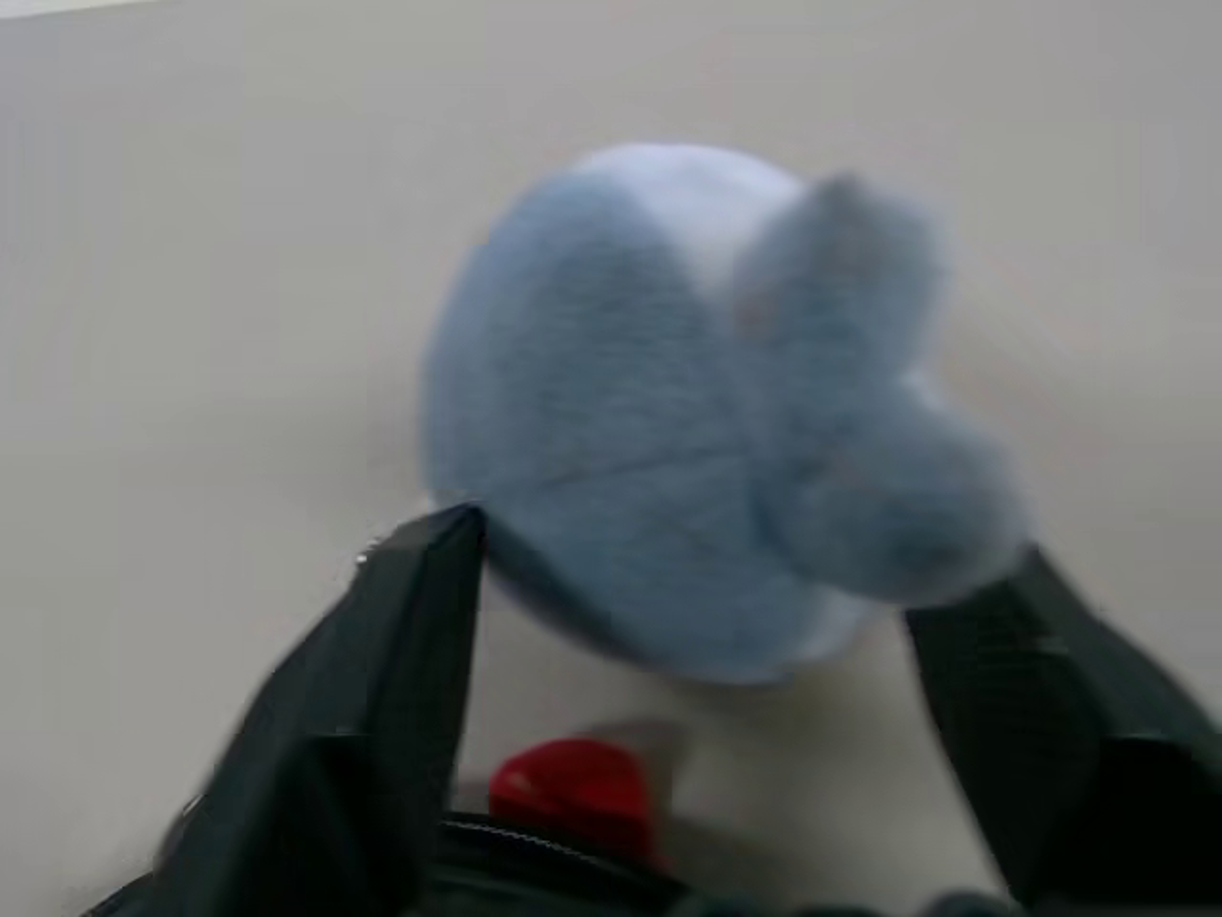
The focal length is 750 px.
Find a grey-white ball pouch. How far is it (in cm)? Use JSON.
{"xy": [695, 411], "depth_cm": 8.0}
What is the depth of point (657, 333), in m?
0.082
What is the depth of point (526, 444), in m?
0.093
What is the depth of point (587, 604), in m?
0.093
